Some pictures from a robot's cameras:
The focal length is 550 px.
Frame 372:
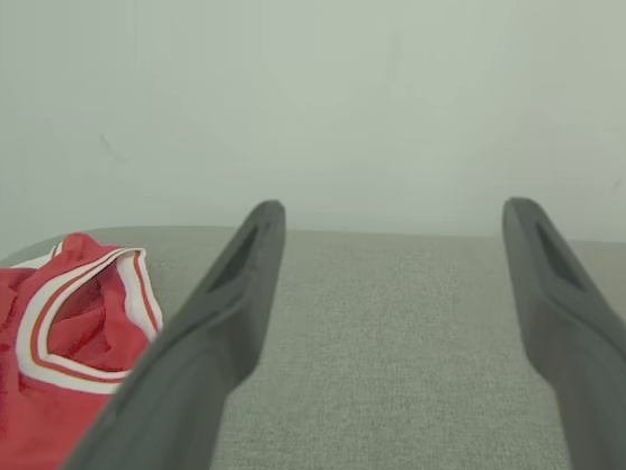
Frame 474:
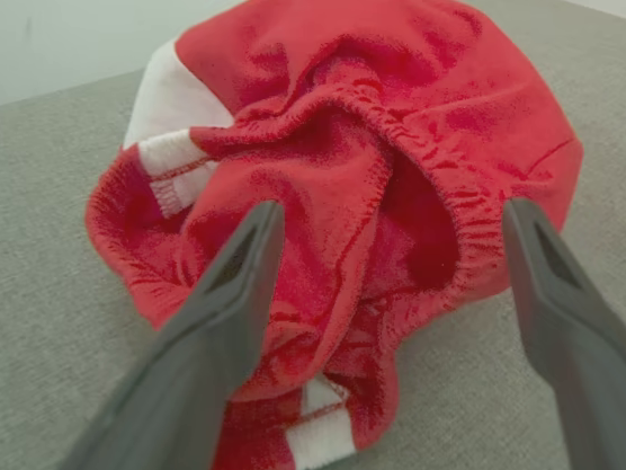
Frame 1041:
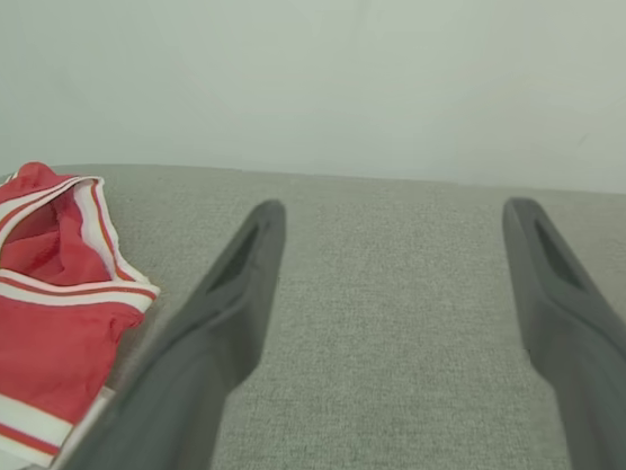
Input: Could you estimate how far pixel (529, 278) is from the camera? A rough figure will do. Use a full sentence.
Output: The range from the camera to pixel (529, 278) is 86 mm.
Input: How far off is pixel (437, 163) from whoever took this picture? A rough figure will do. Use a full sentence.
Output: Measured from the camera, pixel (437, 163) is 633 mm away.
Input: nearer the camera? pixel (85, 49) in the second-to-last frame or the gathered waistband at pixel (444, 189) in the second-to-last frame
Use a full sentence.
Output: From the camera's viewpoint, the closer of pixel (85, 49) in the second-to-last frame and the gathered waistband at pixel (444, 189) in the second-to-last frame is the gathered waistband at pixel (444, 189) in the second-to-last frame.
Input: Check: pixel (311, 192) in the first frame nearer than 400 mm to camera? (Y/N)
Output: N.
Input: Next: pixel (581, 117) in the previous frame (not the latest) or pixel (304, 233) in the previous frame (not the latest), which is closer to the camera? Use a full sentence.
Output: Between pixel (581, 117) in the previous frame (not the latest) and pixel (304, 233) in the previous frame (not the latest), the lens is nearest to pixel (304, 233) in the previous frame (not the latest).
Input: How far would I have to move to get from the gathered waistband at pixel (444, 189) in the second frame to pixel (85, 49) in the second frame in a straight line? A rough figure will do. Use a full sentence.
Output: The segment joining the gathered waistband at pixel (444, 189) in the second frame and pixel (85, 49) in the second frame has a length of 498 mm.
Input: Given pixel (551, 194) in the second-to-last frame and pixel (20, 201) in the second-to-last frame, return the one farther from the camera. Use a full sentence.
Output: Of pixel (551, 194) in the second-to-last frame and pixel (20, 201) in the second-to-last frame, the camera is farther from pixel (20, 201) in the second-to-last frame.
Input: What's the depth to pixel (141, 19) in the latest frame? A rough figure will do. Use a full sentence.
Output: Pixel (141, 19) in the latest frame sits 590 mm from the camera.
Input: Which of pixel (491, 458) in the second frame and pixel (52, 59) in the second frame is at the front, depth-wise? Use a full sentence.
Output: The nearer to the camera, of pixel (491, 458) in the second frame and pixel (52, 59) in the second frame, is pixel (491, 458) in the second frame.
